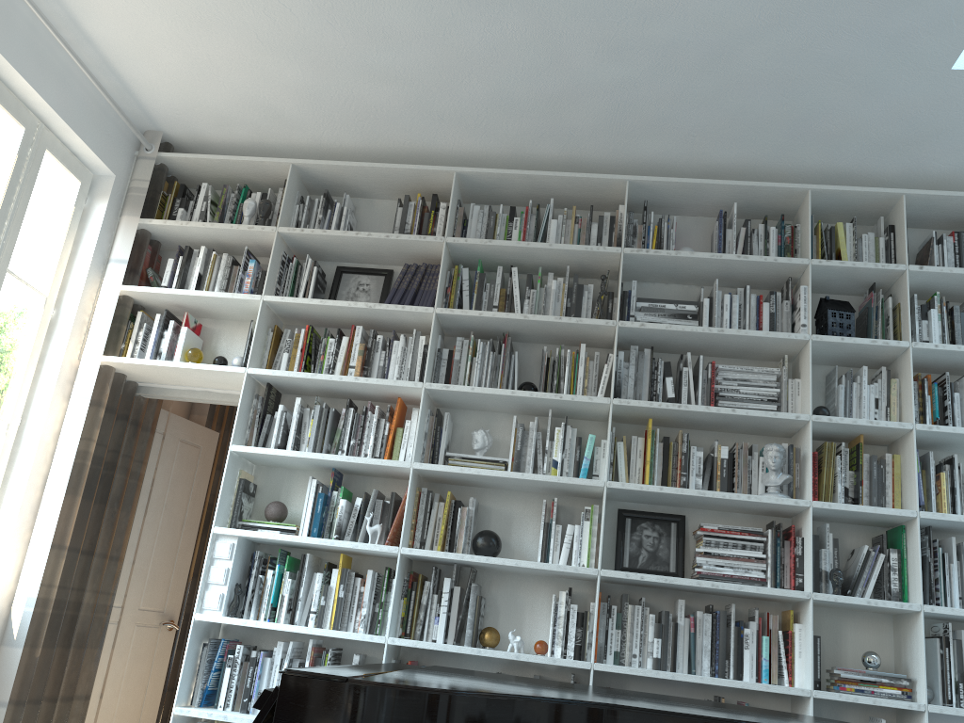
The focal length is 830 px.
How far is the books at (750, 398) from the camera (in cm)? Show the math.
Edges: (716, 398), (778, 400)
Physical size ≈ 28.3 cm
Apparent size = √((778 - 716)² + (400 - 398)²) = 62 px
Depth = focal length · physical size / apparent size = 830 · 28.3 / 62 = 378.9 cm
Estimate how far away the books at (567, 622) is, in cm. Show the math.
Edges: (569, 587), (564, 658)
Physical size ≈ 30.4 cm
Apparent size = √((569 - 564)² + (658 - 587)²) = 71 px
Depth = focal length · physical size / apparent size = 830 · 30.4 / 71 = 355.4 cm
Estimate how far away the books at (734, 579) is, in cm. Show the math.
Edges: (692, 577), (766, 578)
Physical size ≈ 31.8 cm
Apparent size = √((766 - 692)² + (578 - 577)²) = 74 px
Depth = focal length · physical size / apparent size = 830 · 31.8 / 74 = 356.7 cm
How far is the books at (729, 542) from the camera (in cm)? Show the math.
Edges: (696, 543), (764, 544)
Physical size ≈ 29.6 cm
Apparent size = √((764 - 696)² + (544 - 543)²) = 68 px
Depth = focal length · physical size / apparent size = 830 · 29.6 / 68 = 361.3 cm
